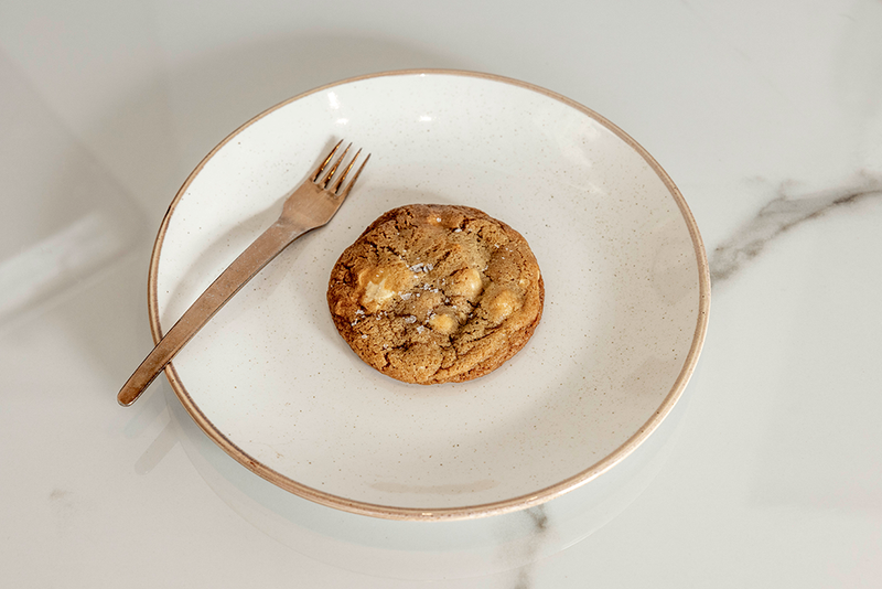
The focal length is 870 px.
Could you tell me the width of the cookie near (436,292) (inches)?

Somewhere near 3.3 in.

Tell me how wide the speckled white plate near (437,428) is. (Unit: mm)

About 217 mm.

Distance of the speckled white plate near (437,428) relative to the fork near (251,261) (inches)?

approx 3.8 in

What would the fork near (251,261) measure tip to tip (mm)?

Best guess, 137 mm.

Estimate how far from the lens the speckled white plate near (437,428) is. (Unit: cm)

Somewhere near 31.8 cm.

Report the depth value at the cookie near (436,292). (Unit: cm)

Close to 33.5 cm.

